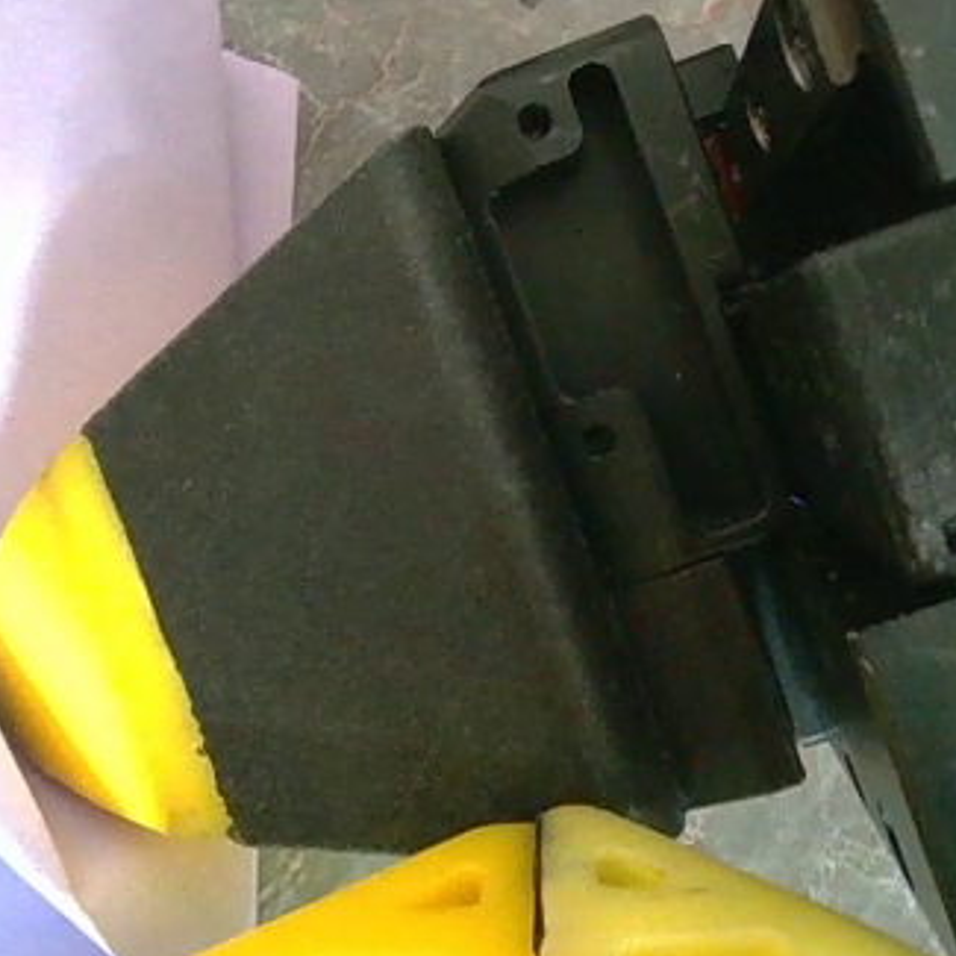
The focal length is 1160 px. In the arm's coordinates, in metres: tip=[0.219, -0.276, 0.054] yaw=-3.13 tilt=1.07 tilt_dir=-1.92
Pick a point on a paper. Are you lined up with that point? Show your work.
Paper: pixel (45, 166)
Spot straight below the gripper: (559, 875)
Gap right in the image ≈ -0.050 m
Gap up in the image ≈ 0.078 m
Image right, in the arm's axes = (cos(yaw), sin(yaw)) = (cos(-3.13), sin(-3.13)) = (-1.000, -0.012)
Image up, in the arm's axes = (-sin(yaw), cos(yaw)) = (0.012, -1.000)
Move = gap right * image right + gap up * image up = -0.050 * (-1.000, -0.012) + 0.078 * (0.012, -1.000) = (0.051, -0.077) m
Target = tip + move = (0.219, -0.276) + (0.051, -0.077) = (0.270, -0.353) m
Distance to move = sqrt(0.051^2 + (-0.077)^2) = 0.092 m
Lined up (within 0.02 m)? 0.092 >= 0.02, so no
